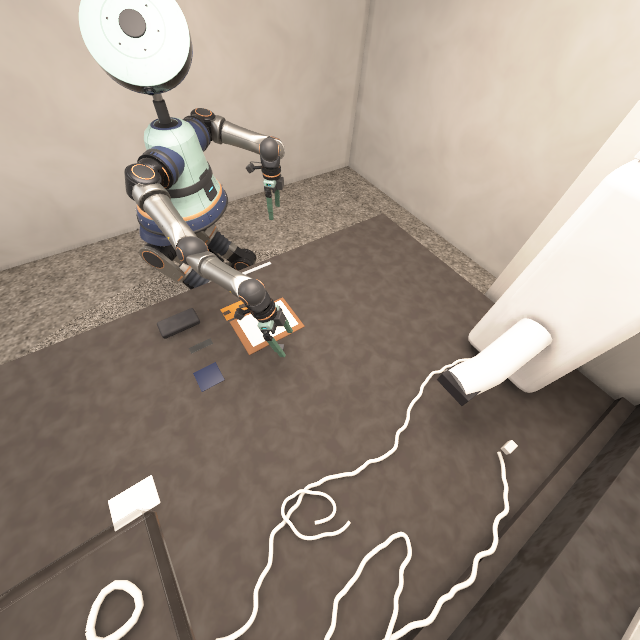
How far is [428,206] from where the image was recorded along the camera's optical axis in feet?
8.193

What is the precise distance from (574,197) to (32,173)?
2692 mm

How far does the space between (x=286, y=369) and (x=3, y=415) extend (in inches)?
31.63

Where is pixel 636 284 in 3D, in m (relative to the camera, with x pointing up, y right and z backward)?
(0.070, 0.625, -0.577)

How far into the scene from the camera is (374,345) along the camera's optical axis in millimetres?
1028

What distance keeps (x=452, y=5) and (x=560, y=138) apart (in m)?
1.036

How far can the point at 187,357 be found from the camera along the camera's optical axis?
0.961m

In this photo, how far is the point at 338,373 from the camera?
95.8 centimetres

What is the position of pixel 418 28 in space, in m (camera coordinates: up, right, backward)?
(1.947, 0.658, -1.951)

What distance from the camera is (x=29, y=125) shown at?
162.6 centimetres

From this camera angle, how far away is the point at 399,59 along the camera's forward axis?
215.2 centimetres

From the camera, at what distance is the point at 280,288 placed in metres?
1.156

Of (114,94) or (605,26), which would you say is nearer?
(605,26)

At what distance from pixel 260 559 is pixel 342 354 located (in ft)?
1.917

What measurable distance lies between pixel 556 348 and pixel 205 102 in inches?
96.46

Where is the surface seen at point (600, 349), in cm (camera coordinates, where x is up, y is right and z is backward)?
(-6.9, 66.0, -68.7)

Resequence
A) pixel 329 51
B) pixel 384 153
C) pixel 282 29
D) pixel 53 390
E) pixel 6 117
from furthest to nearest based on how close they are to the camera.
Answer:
pixel 384 153
pixel 329 51
pixel 282 29
pixel 6 117
pixel 53 390

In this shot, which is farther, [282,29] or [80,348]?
[282,29]

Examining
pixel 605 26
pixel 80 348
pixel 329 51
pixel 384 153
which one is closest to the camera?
pixel 80 348

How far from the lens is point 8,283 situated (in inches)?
77.46

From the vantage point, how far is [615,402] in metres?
0.937

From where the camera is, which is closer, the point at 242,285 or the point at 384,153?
the point at 242,285

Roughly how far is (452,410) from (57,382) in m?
1.214
